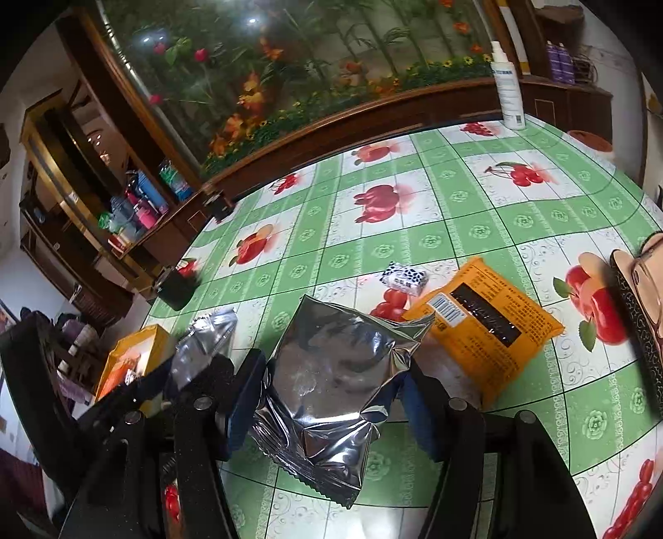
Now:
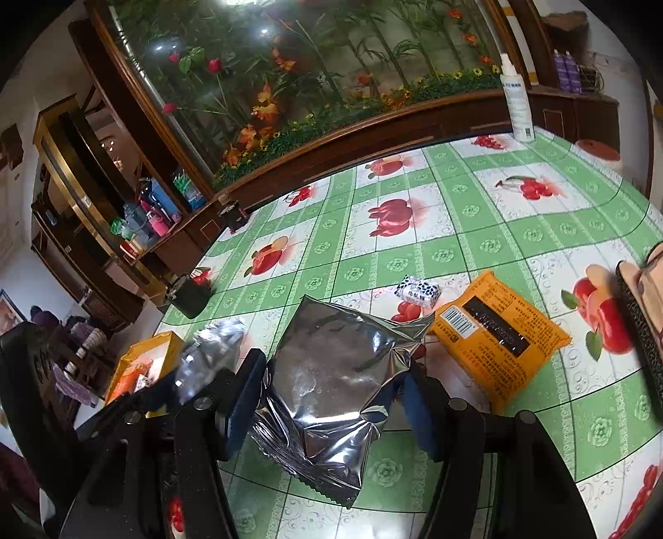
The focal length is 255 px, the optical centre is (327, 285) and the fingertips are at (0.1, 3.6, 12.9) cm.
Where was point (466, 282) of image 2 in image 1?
[454, 269]
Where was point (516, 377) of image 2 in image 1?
[508, 367]
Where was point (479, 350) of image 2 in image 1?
[468, 339]
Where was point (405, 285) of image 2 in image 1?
[391, 272]
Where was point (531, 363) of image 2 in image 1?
[523, 353]
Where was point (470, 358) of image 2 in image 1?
[459, 348]
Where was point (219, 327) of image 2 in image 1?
[212, 316]
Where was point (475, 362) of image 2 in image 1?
[465, 352]
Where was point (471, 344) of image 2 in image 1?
[459, 333]
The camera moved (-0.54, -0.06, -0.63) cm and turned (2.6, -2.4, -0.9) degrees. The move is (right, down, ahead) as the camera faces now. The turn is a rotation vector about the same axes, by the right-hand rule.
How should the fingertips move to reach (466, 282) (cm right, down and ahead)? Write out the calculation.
Match in image 1: (454, 269)
Lens distortion: too large to triangulate
Depth: about 20.5 cm
Right of the camera: about 12.5 cm
Down from the camera: about -0.3 cm
From the fingertips = (right, down, depth) - fingertips = (12.5, -0.3, 20.5) - (0.1, 3.6, 12.9) = (12.4, -3.9, 7.6) cm
Between the fingers? no
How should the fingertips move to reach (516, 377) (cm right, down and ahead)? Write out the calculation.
Match in image 1: (508, 367)
Lens distortion: too large to triangulate
Depth: about 11.7 cm
Right of the camera: about 11.6 cm
Down from the camera: about 5.6 cm
From the fingertips = (right, down, depth) - fingertips = (11.6, 5.6, 11.7) - (0.1, 3.6, 12.9) = (11.5, 2.0, -1.2) cm
Between the fingers? no
